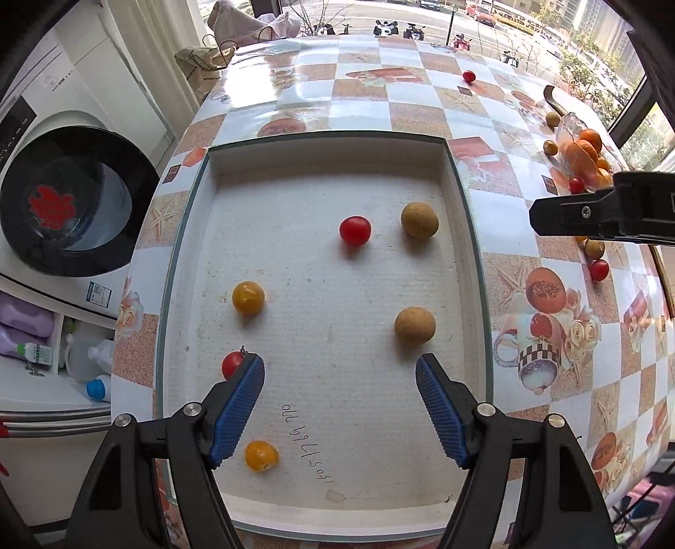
Q: Not the pixel distance, the real one: how far is the spot at pixel column 238, row 208 from the spot at pixel column 544, row 395? In mm, please. Leave out the unit.
A: 298
Q: Quick one: depth of the spot at pixel column 422, row 324? In mm, please. Leave out the unit.
A: 146
Q: Say the depth of the spot at pixel column 511, row 324. In mm, please. Leave out the unit.
A: 166
